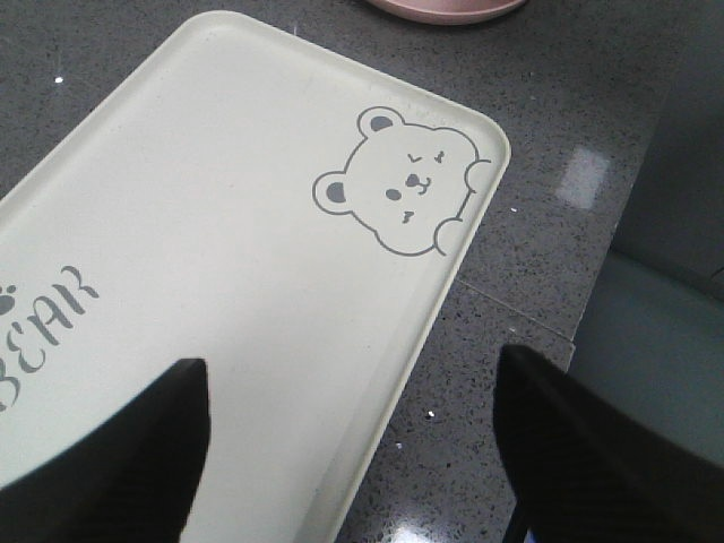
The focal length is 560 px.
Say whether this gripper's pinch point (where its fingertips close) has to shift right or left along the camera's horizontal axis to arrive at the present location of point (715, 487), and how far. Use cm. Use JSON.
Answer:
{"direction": "right", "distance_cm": 4.5}

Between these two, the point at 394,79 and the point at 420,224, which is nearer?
the point at 420,224

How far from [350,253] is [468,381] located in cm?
10.4

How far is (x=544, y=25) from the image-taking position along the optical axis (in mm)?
475

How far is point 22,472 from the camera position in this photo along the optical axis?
0.282m

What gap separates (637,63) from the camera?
459 mm

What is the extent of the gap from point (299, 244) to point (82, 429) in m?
0.156

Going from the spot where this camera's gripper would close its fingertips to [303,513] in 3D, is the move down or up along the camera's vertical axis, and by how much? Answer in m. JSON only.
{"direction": "down", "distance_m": 0.102}

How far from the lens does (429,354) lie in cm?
32.7

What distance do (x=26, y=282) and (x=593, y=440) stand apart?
1.093 feet

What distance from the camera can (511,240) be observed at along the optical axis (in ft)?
1.211

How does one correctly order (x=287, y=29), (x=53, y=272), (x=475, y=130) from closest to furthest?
(x=53, y=272), (x=475, y=130), (x=287, y=29)

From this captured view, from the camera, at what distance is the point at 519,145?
0.410m

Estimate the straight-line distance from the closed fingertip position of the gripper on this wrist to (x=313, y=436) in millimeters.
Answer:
191

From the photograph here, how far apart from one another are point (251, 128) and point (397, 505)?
259 mm

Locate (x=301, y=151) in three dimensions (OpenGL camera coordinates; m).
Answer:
(-0.032, 0.067, -0.390)

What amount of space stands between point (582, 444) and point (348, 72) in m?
0.379

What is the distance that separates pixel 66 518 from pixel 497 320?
0.304 m

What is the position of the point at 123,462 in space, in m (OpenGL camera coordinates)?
(-0.031, -0.030, -0.079)

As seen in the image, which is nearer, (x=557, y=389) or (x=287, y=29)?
(x=557, y=389)

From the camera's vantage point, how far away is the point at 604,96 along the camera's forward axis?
439 millimetres

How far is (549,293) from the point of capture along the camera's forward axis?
35.3 cm

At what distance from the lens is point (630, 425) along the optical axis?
0.280ft

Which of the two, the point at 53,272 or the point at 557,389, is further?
the point at 53,272

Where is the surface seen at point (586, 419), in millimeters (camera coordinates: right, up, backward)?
(37, -27, -87)

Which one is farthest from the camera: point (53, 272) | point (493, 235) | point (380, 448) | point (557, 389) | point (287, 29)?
point (287, 29)

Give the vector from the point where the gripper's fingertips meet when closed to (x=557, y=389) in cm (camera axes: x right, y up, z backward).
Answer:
(3.5, 0.6, 2.4)
